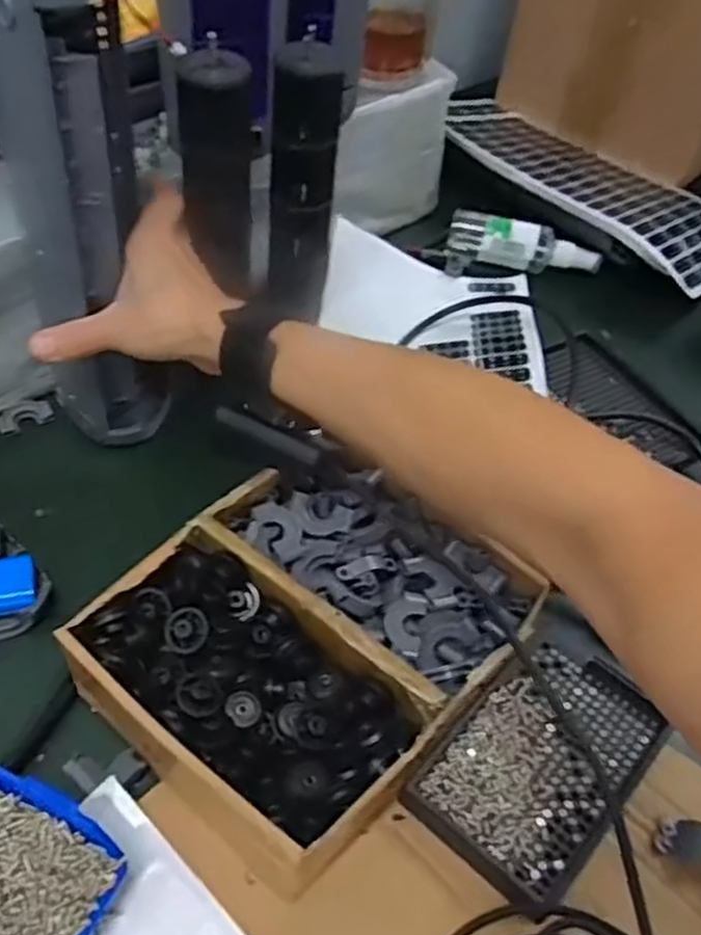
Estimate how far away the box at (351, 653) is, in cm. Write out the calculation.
Opposite edges: (147, 553), (399, 798)
Real span ≈ 19.3 cm
Span in pixels = √((399 - 147)² + (798 - 553)²) = 351 px
Focal length ≈ 810 px
Depth = focal length · real span / span in pixels = 810 · 19.3 / 351 = 44.5 cm
